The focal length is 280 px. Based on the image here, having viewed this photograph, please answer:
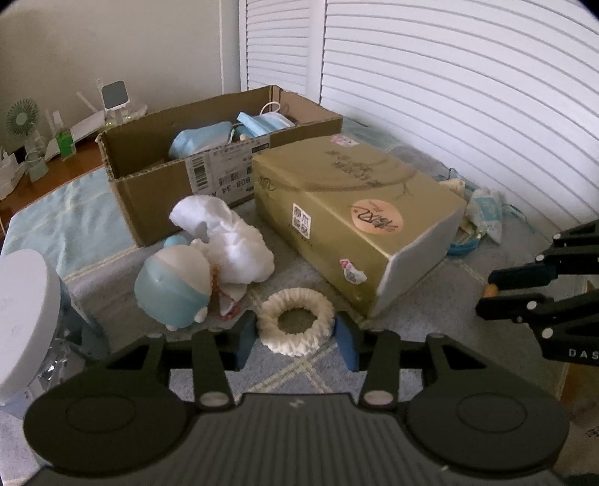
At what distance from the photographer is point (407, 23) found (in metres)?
0.28

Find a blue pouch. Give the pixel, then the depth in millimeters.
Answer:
(200,140), 253 millimeters

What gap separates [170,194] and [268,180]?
2.99 inches

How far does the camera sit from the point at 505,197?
0.930ft

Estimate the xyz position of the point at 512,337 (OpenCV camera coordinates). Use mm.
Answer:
(159, 64, 154)

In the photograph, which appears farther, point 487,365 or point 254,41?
point 254,41

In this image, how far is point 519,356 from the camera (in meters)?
0.14

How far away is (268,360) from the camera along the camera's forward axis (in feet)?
0.49

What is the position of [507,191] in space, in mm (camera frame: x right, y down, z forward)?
(270, -77, 278)

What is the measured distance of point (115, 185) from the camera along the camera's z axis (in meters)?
0.16

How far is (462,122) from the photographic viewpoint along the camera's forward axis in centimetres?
29.4

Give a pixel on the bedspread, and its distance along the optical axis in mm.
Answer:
[292,374], 146 mm

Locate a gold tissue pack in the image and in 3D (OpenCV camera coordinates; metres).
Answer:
[352,221], at (0.029, -0.016, 0.145)

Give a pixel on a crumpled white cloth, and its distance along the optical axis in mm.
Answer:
[224,239], 172 mm

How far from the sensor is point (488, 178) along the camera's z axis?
0.30 metres

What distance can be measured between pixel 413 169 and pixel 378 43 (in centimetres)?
30.4

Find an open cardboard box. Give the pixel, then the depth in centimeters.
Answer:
(149, 179), 17.5 centimeters

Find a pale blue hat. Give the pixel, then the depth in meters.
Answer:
(172,288), 0.137 meters

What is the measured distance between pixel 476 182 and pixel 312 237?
0.931ft

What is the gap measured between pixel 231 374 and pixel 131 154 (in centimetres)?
26.2

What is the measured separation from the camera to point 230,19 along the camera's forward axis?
2.137 feet

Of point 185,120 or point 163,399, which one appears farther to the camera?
point 185,120

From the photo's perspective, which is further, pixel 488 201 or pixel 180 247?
pixel 488 201
